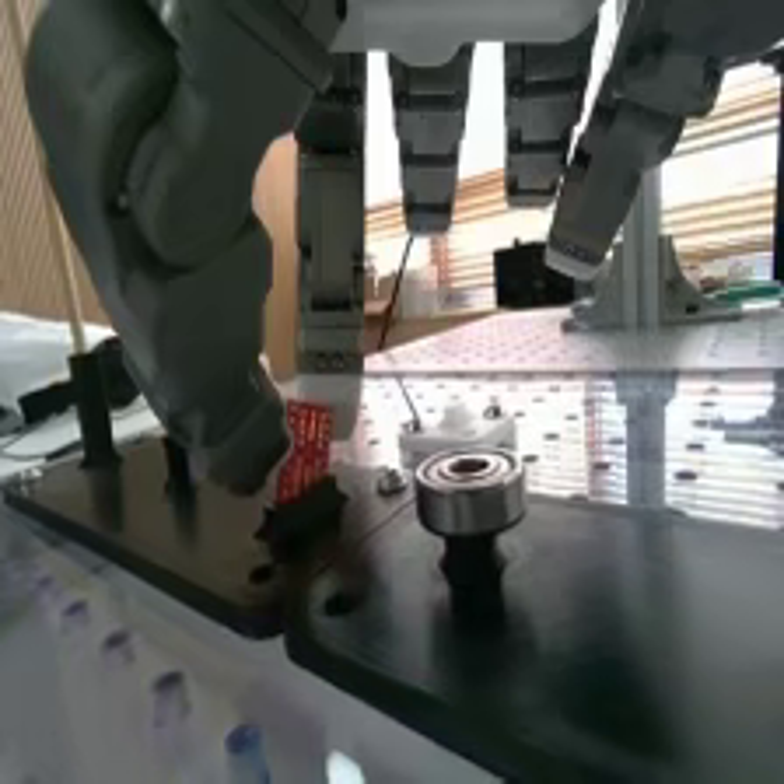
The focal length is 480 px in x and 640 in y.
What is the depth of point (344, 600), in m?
0.102
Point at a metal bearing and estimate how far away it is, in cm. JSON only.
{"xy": [467, 491], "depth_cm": 9.5}
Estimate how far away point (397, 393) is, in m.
0.321
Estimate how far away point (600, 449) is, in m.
0.176
